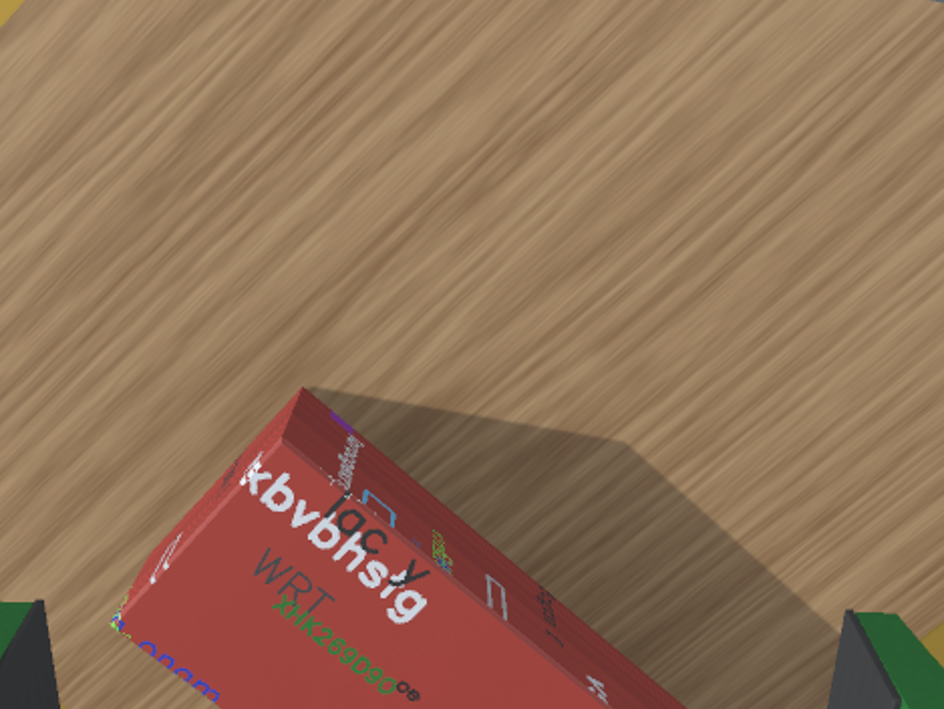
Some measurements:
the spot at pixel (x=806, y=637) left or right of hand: right
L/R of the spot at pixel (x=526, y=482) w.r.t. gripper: right
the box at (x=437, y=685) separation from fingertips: 10 cm
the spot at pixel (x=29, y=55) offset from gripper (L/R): 8 cm to the left
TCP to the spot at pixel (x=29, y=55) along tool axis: 13 cm
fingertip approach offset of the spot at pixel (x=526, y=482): 12 cm
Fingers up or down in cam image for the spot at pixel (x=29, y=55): up
